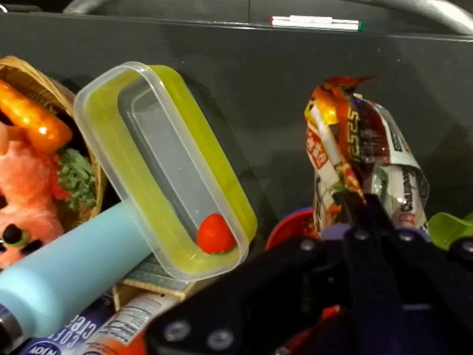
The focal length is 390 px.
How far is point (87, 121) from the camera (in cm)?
41.2
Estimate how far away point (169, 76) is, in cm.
40.0
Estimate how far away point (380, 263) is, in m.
0.11
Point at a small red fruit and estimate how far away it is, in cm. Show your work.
Position in the image: (216, 233)
Edges: (205, 219), (222, 253)
Span in the image = sqrt((222 - 205)**2 + (253 - 219)**2) = 38 px
True span ~ 4.3 cm
Depth = focal length * true span / span in the image = 390 * 4.3 / 38 = 44.1 cm
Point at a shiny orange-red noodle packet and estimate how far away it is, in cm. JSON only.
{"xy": [348, 136], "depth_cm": 17.8}
